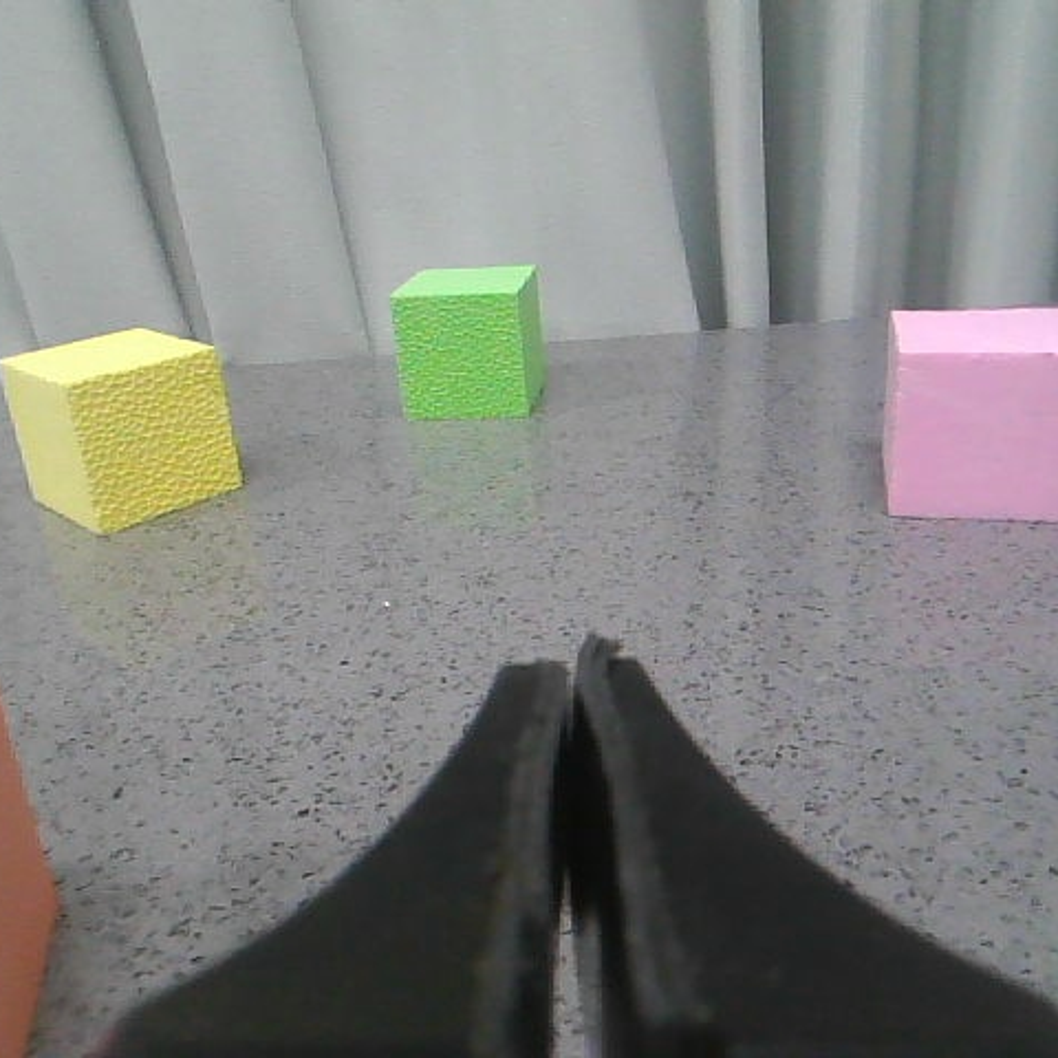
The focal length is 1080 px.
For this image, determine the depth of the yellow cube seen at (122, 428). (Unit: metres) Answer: 0.40 metres from the camera.
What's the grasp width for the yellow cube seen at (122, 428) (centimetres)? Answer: Best guess: 8 centimetres.
